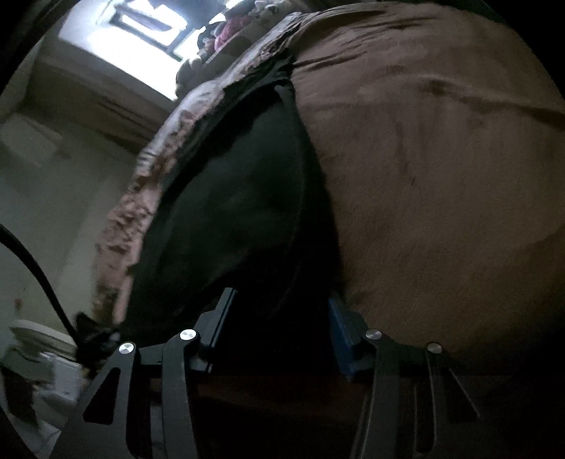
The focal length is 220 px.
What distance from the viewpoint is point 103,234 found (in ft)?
3.35

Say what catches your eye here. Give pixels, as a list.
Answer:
- black cable [31,261]
- brown blanket [441,176]

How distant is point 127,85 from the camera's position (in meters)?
1.09

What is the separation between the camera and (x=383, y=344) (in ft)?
0.24
